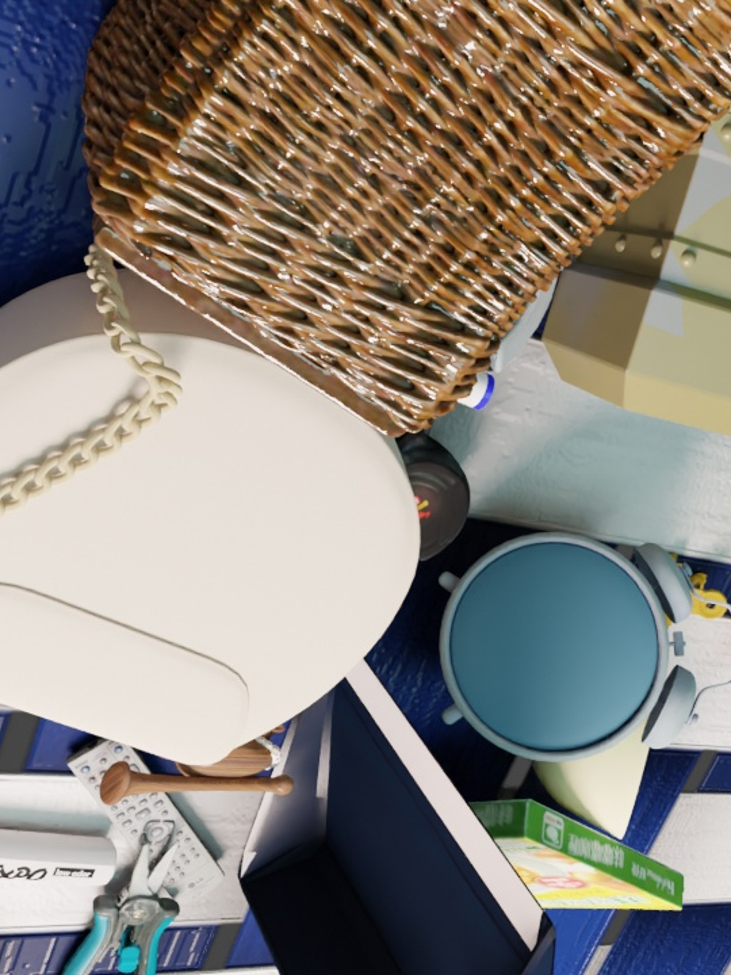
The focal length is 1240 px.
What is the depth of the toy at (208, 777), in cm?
65.2
